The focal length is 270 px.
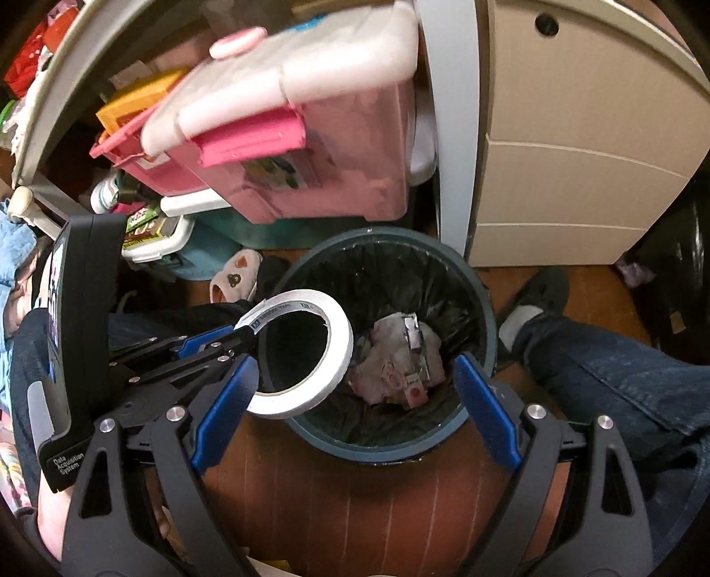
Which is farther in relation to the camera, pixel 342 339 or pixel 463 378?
pixel 342 339

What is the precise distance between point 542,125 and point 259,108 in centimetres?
27.1

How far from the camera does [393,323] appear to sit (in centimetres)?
52.6

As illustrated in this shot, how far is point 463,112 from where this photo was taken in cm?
23.1

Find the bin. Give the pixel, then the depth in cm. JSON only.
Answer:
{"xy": [483, 302], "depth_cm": 26.8}

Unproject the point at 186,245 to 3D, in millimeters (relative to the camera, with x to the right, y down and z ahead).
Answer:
(-405, -95, 563)

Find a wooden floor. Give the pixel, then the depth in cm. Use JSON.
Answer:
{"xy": [355, 501], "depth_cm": 46.1}

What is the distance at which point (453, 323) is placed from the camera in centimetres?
37.5

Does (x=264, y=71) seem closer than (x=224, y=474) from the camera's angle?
Yes

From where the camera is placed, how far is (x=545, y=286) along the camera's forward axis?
0.453 metres

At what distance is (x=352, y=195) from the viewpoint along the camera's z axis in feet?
0.908

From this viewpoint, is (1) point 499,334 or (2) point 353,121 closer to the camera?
(2) point 353,121

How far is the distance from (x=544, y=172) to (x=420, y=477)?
0.583 meters

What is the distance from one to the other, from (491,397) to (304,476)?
2.001ft

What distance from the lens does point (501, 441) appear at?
0.066 metres

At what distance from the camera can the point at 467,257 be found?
52.2 centimetres

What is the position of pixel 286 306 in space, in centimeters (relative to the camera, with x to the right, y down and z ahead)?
(-5.5, 1.7, 21.4)

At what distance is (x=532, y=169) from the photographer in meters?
0.265

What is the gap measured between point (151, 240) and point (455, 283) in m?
0.675
